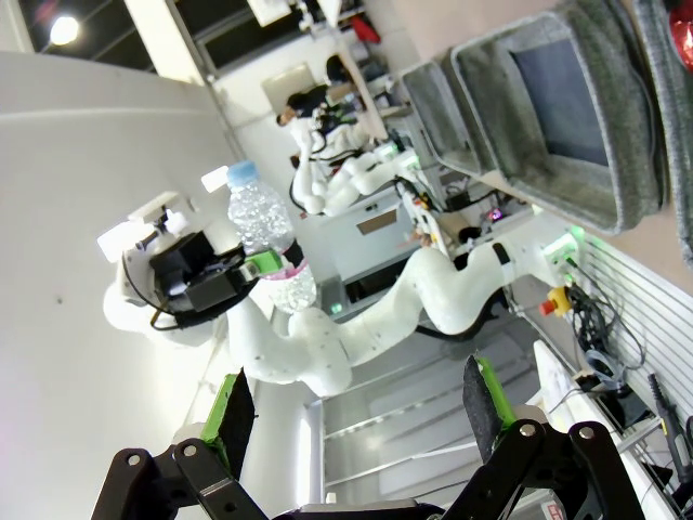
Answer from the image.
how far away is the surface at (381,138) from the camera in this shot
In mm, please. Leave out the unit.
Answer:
2395
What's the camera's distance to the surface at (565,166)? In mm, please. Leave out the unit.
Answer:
476
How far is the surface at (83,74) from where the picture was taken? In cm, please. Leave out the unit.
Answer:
231.3
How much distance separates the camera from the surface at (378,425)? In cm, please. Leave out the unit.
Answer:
350.4
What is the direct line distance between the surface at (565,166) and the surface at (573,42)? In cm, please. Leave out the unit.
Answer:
26.7
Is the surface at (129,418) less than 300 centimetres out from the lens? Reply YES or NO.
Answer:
YES.
